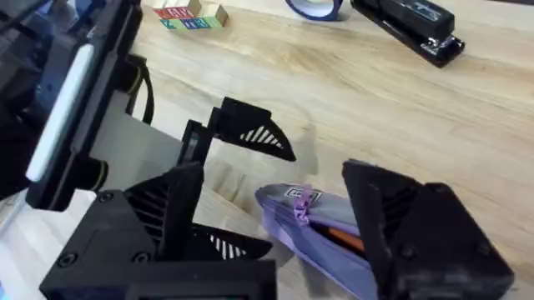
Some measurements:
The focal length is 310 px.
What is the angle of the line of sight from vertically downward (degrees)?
32 degrees

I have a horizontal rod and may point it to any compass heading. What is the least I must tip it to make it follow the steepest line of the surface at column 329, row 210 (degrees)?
62 degrees

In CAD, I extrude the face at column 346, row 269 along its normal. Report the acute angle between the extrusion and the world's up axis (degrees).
62 degrees

